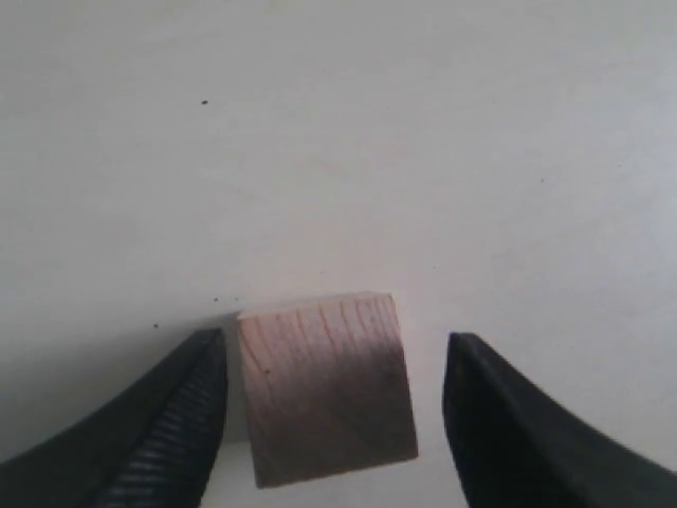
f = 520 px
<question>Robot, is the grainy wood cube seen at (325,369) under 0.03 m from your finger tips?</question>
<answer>Yes</answer>
